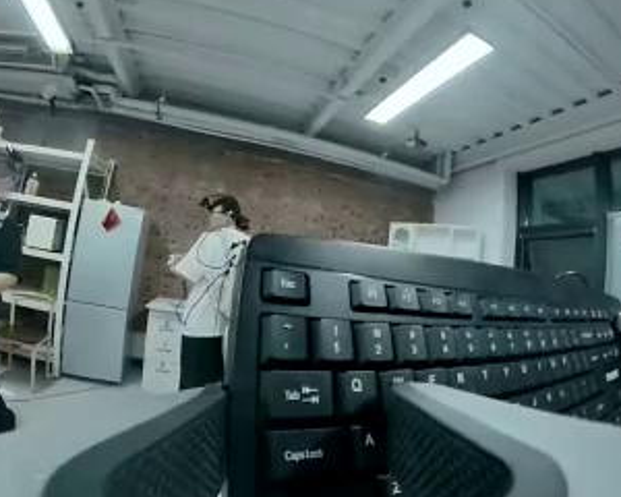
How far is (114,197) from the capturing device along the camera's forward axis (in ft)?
9.37

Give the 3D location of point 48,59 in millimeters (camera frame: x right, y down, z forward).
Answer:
(-2368, -1674, 2029)

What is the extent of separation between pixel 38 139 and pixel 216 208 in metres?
2.48

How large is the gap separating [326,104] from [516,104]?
178.7 cm

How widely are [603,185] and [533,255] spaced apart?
102.0cm

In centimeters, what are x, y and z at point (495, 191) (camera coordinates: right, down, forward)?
(204.8, -61.5, 310.9)

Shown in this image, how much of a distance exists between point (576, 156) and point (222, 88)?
3.64 metres

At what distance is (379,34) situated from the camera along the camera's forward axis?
1820 mm

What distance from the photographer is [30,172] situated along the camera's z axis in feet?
8.30

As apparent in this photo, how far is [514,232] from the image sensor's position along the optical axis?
119.73 inches

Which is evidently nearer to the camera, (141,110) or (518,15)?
(518,15)

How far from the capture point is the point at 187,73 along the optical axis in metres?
2.63

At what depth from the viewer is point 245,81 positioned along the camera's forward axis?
2.73 meters

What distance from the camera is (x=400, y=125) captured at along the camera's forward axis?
3188mm

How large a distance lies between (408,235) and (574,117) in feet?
6.78

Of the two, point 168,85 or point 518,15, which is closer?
point 518,15

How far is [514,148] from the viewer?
9.170ft

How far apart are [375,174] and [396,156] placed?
439 millimetres

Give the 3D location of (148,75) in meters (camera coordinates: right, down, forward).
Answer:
(-1.651, -1.735, 2.687)

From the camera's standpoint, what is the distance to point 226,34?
2.06 metres

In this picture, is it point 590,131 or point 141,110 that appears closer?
point 590,131

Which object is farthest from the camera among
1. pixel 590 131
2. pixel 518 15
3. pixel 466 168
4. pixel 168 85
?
pixel 466 168

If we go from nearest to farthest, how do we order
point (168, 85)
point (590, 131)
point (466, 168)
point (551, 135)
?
point (590, 131) → point (551, 135) → point (168, 85) → point (466, 168)
